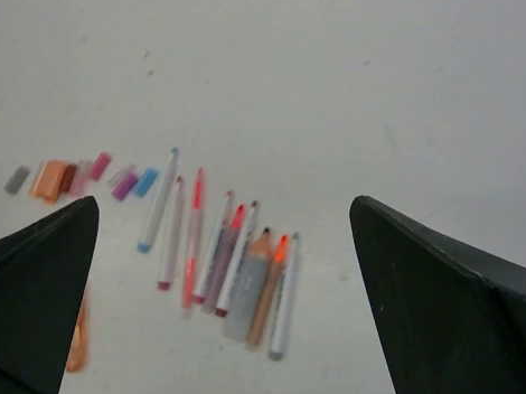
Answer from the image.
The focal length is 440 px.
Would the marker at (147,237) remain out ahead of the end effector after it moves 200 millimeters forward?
no
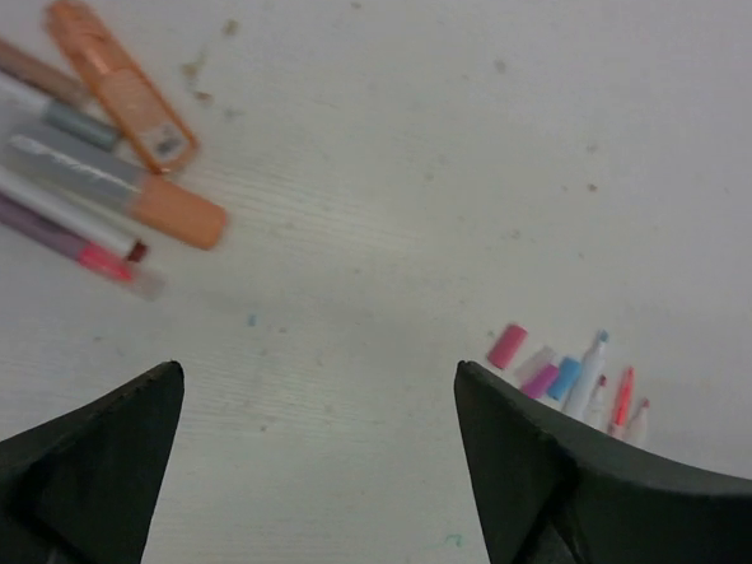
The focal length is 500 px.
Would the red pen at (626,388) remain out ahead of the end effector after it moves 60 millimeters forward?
yes
